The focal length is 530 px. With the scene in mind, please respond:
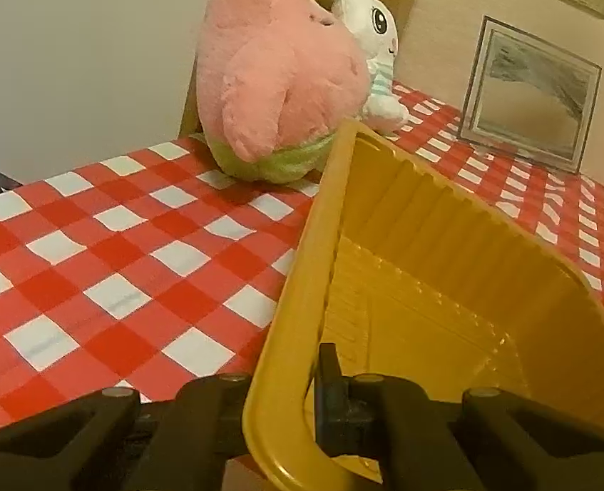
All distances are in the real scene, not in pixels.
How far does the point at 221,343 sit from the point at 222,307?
2.8 centimetres

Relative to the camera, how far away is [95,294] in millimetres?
270

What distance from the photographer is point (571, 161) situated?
71.8cm

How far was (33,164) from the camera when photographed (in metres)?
0.651

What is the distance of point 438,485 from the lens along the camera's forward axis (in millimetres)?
65

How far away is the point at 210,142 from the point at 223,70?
6.2cm

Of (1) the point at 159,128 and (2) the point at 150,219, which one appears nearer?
(2) the point at 150,219

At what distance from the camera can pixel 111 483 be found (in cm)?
7.4

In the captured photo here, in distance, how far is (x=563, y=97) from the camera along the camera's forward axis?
68.7 centimetres

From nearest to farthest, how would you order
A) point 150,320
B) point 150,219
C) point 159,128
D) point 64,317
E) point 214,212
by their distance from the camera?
1. point 64,317
2. point 150,320
3. point 150,219
4. point 214,212
5. point 159,128

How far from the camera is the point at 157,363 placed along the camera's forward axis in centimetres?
24.6

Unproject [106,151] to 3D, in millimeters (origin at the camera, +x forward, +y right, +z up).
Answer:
(562, -219, 104)

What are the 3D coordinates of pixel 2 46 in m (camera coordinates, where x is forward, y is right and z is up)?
(0.611, -0.414, 0.270)

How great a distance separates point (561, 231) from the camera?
21.65 inches

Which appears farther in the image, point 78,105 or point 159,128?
point 78,105

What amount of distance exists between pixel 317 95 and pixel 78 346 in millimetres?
243

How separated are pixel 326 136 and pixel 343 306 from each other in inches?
6.53

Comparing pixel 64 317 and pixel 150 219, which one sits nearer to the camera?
pixel 64 317

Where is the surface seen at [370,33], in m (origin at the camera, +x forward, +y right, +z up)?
(0.523, 0.072, 0.222)

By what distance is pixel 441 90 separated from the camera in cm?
86.1

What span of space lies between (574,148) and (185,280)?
646mm

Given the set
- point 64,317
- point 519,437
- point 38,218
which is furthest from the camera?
point 38,218

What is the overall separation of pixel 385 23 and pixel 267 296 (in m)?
0.365
